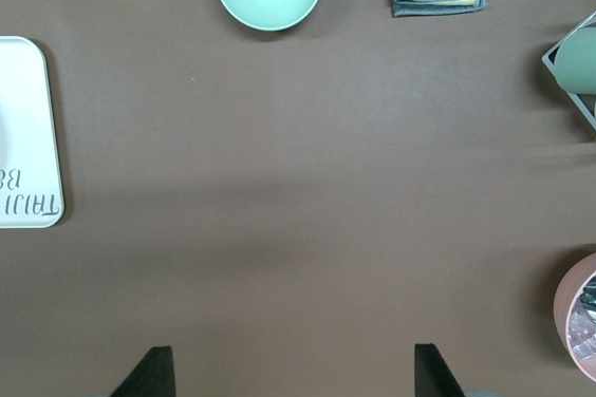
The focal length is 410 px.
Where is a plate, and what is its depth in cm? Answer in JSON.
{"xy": [22, 197], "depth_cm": 59.4}
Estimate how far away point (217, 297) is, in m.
0.622
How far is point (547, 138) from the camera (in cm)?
57.5
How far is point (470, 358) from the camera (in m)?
0.635
